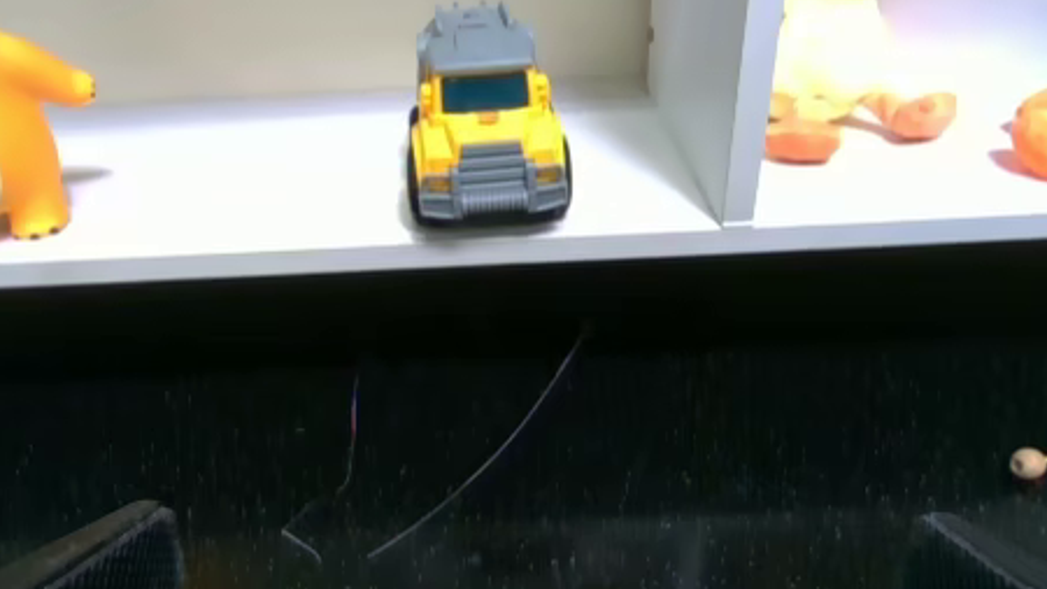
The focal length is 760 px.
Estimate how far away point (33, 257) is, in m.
0.303
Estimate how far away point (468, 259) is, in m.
0.300
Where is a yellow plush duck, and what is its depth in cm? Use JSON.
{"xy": [831, 66], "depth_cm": 34.3}
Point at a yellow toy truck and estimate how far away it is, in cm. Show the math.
Pixel: (492, 152)
Endpoints: (489, 5), (489, 220)
Apparent size = 220 - 5 = 215 px
Real size ≈ 8.4 cm
Depth = focal length · real size / apparent size = 760 · 8.4 / 215 = 29.7 cm
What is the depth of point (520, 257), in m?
0.298
